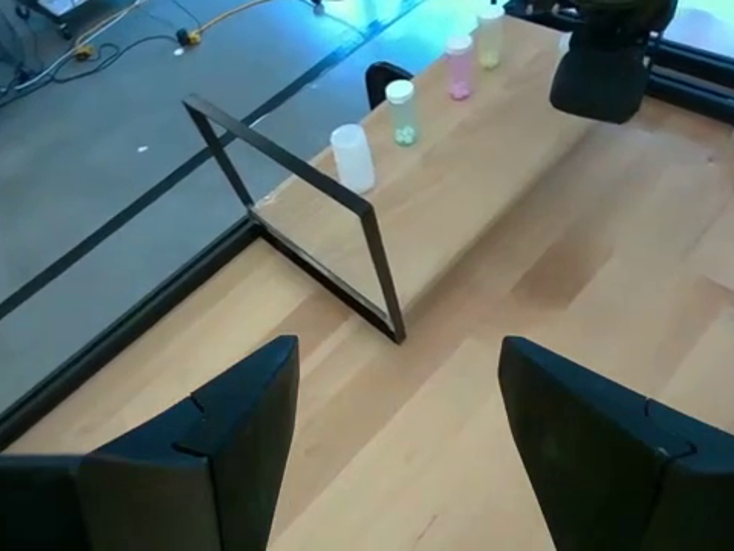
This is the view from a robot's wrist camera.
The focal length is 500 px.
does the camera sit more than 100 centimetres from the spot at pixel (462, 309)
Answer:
no
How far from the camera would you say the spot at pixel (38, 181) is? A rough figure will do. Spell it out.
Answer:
two hundred five centimetres
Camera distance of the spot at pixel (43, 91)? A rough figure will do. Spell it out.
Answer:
two hundred forty-six centimetres
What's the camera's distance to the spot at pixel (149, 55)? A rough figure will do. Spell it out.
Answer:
two hundred forty-seven centimetres
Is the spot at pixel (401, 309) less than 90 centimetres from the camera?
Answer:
yes
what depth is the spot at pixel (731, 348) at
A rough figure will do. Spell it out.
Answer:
thirty-nine centimetres
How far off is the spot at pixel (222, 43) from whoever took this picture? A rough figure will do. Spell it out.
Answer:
two hundred forty-two centimetres
